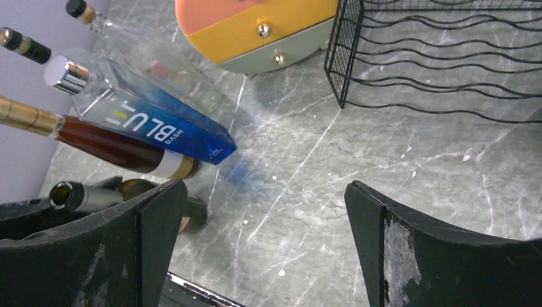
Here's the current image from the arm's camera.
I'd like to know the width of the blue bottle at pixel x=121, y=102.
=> 7 centimeters
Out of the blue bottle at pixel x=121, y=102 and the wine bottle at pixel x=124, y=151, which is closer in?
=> the blue bottle
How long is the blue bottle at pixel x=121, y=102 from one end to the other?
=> 30 centimeters
